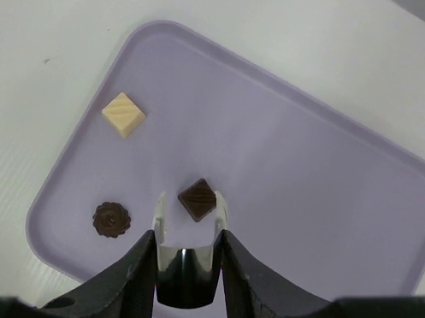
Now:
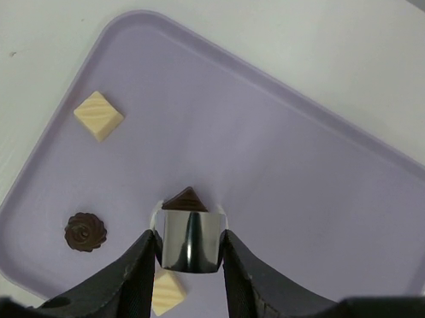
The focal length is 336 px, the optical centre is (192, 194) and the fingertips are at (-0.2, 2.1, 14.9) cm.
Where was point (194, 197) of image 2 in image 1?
[207, 187]
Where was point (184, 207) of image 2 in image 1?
[197, 196]
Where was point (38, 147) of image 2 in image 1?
[70, 142]
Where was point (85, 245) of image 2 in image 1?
[112, 231]
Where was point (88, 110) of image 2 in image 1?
[115, 109]
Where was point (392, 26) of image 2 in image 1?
[393, 33]
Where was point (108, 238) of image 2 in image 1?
[131, 225]
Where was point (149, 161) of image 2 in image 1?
[167, 155]
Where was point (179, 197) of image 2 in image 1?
[193, 187]
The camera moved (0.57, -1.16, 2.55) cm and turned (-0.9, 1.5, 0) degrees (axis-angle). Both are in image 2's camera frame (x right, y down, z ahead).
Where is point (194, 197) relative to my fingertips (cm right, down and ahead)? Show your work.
Match in image 1: (207, 187)
Lens distortion: small
Corrected for the turn = (207, 187) rotated by (0.9, -1.5, 0) degrees = (198, 182)
Disparity in y = 182 - 197 = -15 px
Pixels from centre = 182 - 194 = -12 px
Depth = (focal length * move down - pixels from centre * move ahead) / disparity = (336 * (-1.16) - (-12) * 2.55) / (-15) = (-389.76 - (-30.6)) / (-15) = -359.16 / (-15) = 23.9 cm
Right of the camera = (x - centre x) * depth / focal length = (194 - 192) * 23.9 / 336 = 0.1 cm
Down from the camera = (y - centre y) * depth / focal length = (197 - 194) * 23.9 / 336 = 0.2 cm
Offset = (right, down, depth) - fingertips = (0.1, 0.2, 23.9) - (-0.2, 2.1, 14.9) = (0.3, -1.9, 9.0) cm
Between the fingers? no
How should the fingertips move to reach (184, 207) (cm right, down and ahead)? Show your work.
Match in image 1: (197, 196)
Lens distortion: small
Corrected for the turn = (197, 196) rotated by (0.9, -1.5, 0) degrees = (188, 191)
Disparity in y = 191 - 207 = -16 px
Pixels from centre = 191 - 194 = -3 px
Depth = (focal length * move down - pixels from centre * move ahead) / disparity = (336 * (-1.16) - (-3) * 2.55) / (-16) = (-389.76 - (-7.65)) / (-16) = -382.11 / (-16) = 23.9 cm
Right of the camera = (x - centre x) * depth / focal length = (184 - 192) * 23.9 / 336 = -0.6 cm
Down from the camera = (y - centre y) * depth / focal length = (207 - 194) * 23.9 / 336 = 0.9 cm
Offset = (right, down, depth) - fingertips = (-0.6, 0.9, 23.9) - (-0.2, 2.1, 14.9) = (-0.4, -1.2, 9.0) cm
Between the fingers? no
